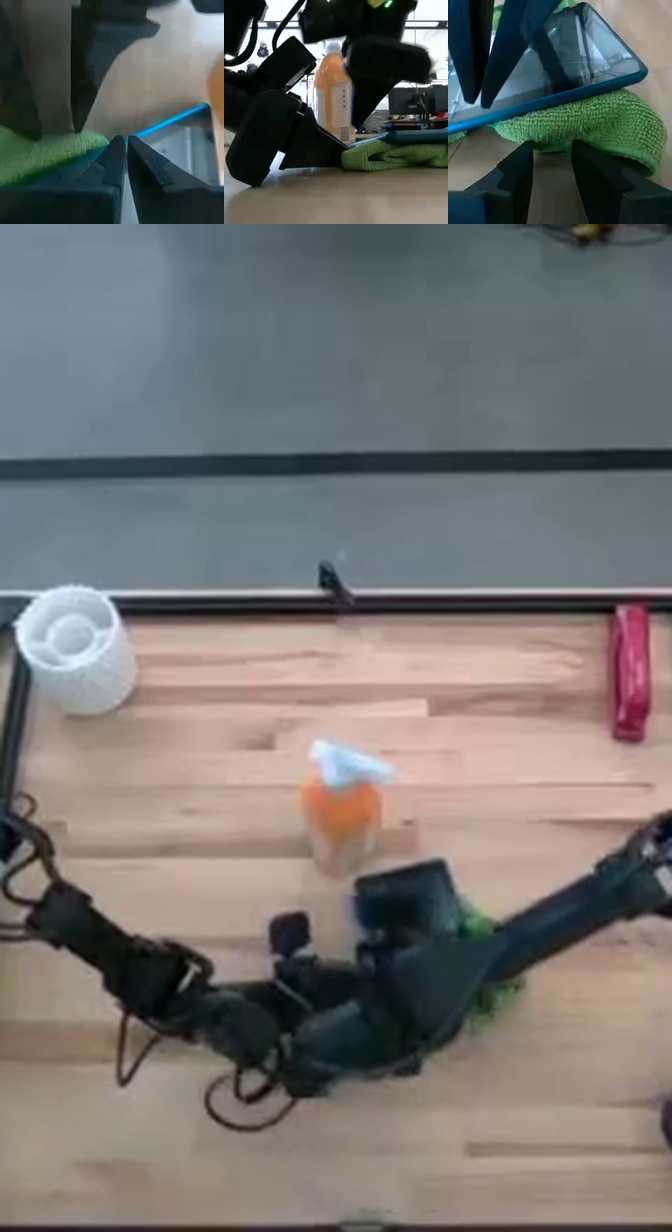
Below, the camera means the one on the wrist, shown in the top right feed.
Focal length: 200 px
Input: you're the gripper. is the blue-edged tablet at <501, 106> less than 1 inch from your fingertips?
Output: nope
